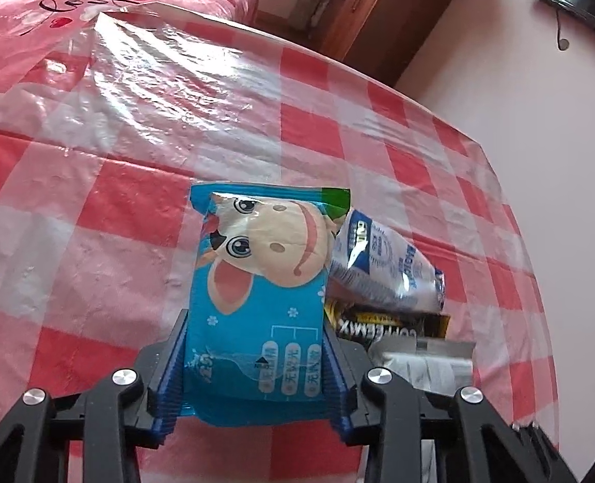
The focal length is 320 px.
* **the table at (77, 261)/the wooden cabinet at (376, 13) closer to camera:** the table
* **distance camera to point (181, 249):** 156 millimetres
* **the blue cartoon snack packet at (263, 261) z-depth:** 111 millimetres
